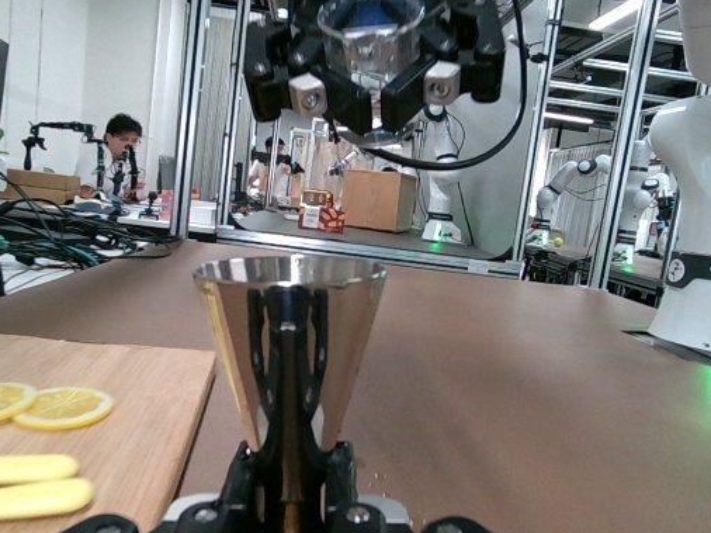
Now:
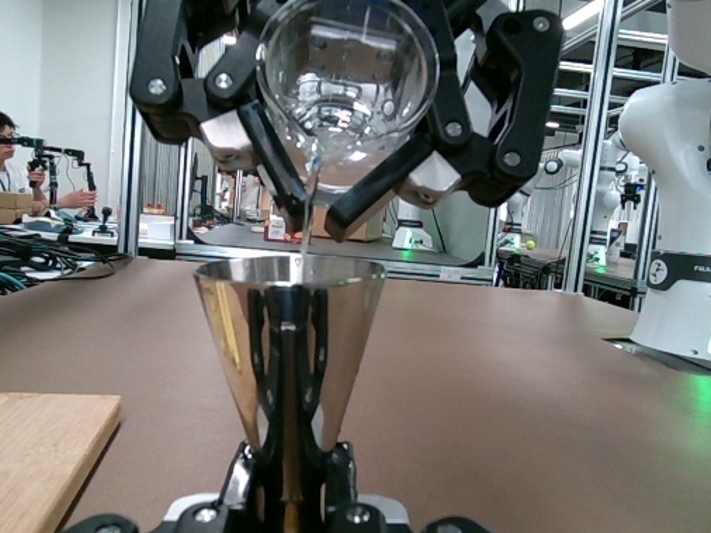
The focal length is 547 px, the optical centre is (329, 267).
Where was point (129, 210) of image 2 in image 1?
[182, 195]
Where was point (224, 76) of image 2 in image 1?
moved
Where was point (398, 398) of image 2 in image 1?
[437, 368]
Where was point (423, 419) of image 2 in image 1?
[459, 384]
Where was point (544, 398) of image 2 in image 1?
[563, 375]
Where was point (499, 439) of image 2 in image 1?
[523, 402]
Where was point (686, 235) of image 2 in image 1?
[704, 238]
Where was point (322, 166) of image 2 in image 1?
moved
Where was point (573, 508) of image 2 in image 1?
[582, 452]
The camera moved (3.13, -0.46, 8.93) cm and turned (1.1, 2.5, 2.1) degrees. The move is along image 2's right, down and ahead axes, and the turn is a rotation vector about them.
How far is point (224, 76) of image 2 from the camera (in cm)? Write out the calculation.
Same point in image 1: it moved, so can't triangulate
Estimated depth ≈ 20.2 cm
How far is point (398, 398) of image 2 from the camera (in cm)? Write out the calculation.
Same point in image 1: (437, 368)
Lens distortion: small
With the camera's turn undone = (437, 368) rotated by (-1.1, -2.5, -2.1) degrees = (417, 374)
Disparity in y = 374 − 398 = -24 px
Pixels from centre = 374 − 267 = 107 px
Depth = (focal length × move down − pixels from centre × move ahead) / disparity = (547 × (-0.46) − 107 × 8.93) / (-24) = (-251.62 − 955.51) / (-24) = -1207.13 / (-24) = 50.3 cm
